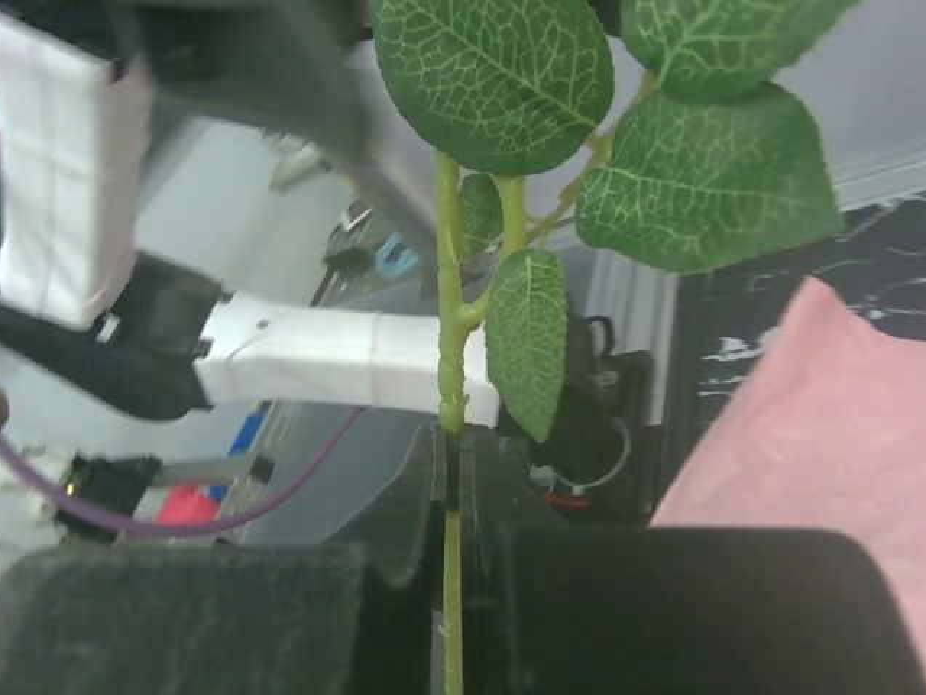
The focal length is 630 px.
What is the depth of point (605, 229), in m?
0.123
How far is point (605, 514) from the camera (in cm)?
46.3
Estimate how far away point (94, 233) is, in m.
0.321
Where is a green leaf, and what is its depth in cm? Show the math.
Pixel: (709, 194)
Opposite edges: (677, 103), (720, 266)
Span in the image = √((720 − 677)² + (266 − 103)²) = 169 px
True span ≈ 3.0 cm
Distance = focal length × true span / span in the image = 630 × 3.0 / 169 = 11.2 cm
